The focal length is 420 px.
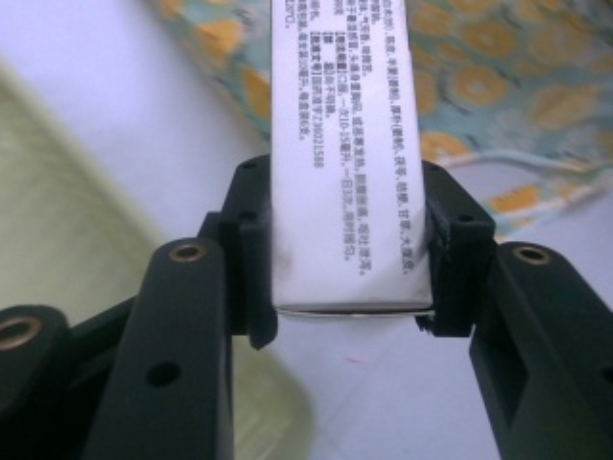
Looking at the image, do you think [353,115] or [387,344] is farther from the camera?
[387,344]

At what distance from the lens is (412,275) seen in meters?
0.091

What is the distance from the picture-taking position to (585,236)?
0.305 metres

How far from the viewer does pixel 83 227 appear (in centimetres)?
24.3

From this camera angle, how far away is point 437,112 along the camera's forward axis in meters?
0.322

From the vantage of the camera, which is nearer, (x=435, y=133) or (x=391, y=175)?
(x=391, y=175)

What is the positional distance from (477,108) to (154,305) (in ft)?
1.078

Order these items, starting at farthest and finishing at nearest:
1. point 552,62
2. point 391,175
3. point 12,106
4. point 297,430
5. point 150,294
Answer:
point 552,62, point 12,106, point 297,430, point 391,175, point 150,294

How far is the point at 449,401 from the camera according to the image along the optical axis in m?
0.237

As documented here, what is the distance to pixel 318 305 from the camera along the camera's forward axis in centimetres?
9.2

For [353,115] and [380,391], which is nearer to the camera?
[353,115]

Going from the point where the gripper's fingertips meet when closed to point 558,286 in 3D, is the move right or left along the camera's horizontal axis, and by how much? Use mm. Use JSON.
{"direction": "right", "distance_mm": 38}

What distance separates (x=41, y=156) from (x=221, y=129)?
0.371 feet

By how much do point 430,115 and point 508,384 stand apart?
0.277 metres

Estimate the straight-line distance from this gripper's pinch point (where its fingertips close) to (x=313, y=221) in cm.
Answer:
1.2

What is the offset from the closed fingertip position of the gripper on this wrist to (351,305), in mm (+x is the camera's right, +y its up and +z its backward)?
(5, -21, 16)

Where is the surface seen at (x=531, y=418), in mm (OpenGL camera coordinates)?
(34, -29, -63)

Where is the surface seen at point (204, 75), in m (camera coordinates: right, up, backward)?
(-0.076, 0.115, -0.309)

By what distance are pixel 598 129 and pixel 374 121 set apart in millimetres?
293

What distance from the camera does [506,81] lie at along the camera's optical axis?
34.6cm

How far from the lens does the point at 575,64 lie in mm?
326

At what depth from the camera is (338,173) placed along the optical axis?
0.098 meters

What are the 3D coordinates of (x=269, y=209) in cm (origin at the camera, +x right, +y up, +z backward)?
(-0.9, 0.5, -9.5)

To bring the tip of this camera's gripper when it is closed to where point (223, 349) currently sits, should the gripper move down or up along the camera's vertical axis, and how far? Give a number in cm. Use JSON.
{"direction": "down", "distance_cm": 2.2}

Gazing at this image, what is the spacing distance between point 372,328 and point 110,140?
0.675ft

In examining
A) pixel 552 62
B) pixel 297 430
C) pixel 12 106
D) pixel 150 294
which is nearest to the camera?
pixel 150 294

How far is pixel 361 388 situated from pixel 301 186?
0.557 ft
